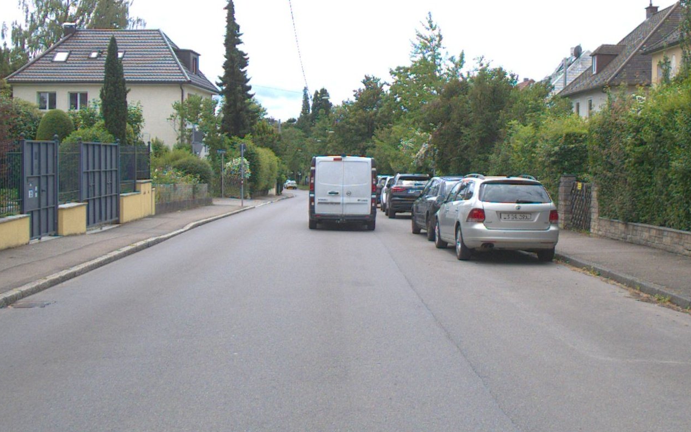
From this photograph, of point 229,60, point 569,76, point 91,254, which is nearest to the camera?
point 91,254

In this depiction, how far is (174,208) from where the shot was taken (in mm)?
32834

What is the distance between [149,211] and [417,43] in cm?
3123

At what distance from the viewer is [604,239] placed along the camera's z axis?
1910 cm

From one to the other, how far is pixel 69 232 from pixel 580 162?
13.1 metres

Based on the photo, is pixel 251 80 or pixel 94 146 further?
pixel 251 80

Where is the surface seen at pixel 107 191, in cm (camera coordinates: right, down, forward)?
(-624, -61, 2328)

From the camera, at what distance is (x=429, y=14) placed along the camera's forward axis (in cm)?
5500

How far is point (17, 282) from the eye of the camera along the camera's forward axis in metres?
11.9

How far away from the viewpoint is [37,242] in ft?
57.3

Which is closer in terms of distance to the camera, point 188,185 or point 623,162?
point 623,162

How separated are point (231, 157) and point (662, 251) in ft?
186

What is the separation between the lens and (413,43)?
53.6 metres

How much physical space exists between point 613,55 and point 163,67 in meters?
29.9

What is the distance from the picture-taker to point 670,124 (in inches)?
605

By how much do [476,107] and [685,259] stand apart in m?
21.0

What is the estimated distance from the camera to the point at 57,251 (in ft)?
53.0

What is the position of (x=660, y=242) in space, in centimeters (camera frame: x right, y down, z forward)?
(588, 47, 1652)

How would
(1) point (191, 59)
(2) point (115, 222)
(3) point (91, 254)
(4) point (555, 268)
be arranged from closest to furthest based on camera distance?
(4) point (555, 268) < (3) point (91, 254) < (2) point (115, 222) < (1) point (191, 59)

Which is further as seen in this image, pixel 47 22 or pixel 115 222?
pixel 47 22

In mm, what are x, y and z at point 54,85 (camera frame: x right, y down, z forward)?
(-19899, -8472, 60384)

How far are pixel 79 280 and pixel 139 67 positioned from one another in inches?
1974

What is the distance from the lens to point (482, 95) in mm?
34346
